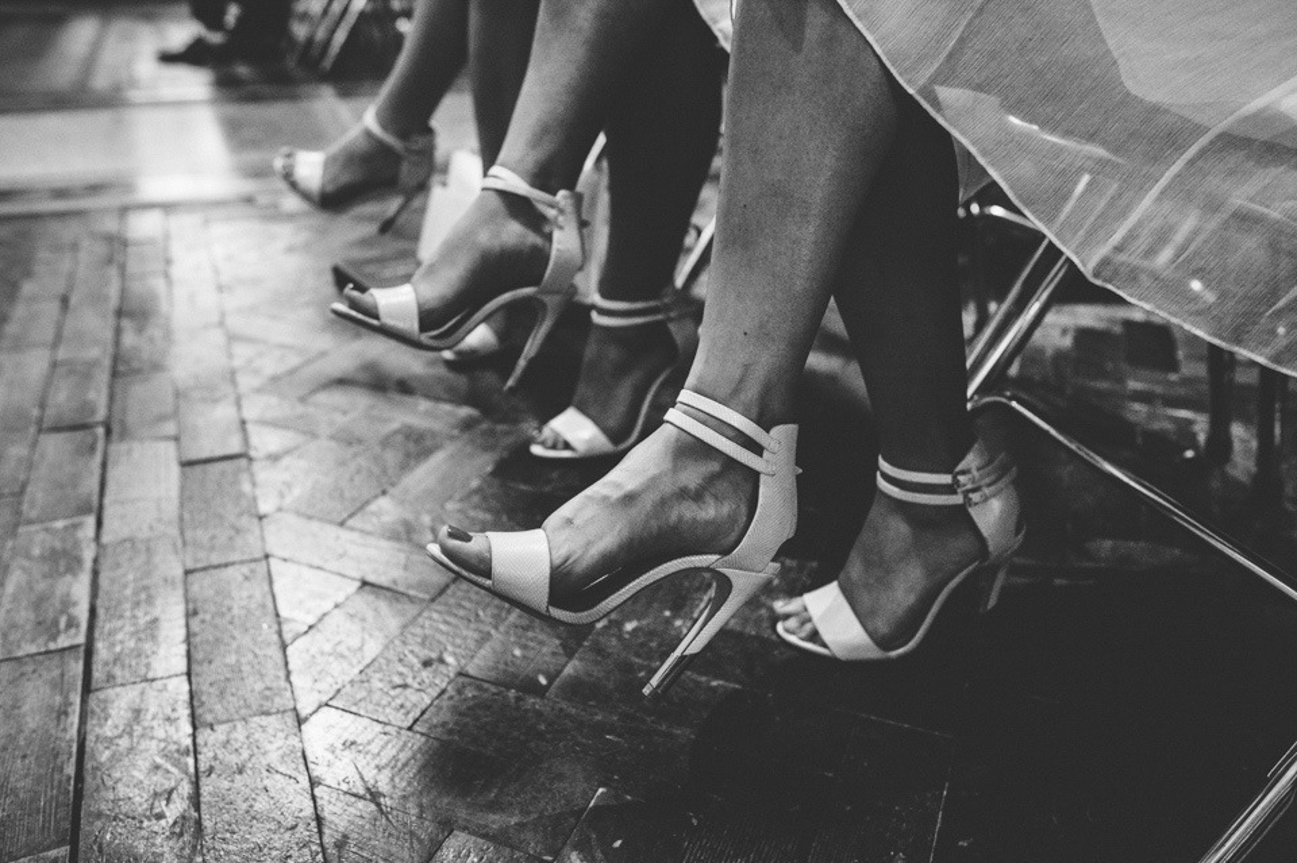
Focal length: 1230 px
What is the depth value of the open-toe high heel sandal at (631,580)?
27.3 inches
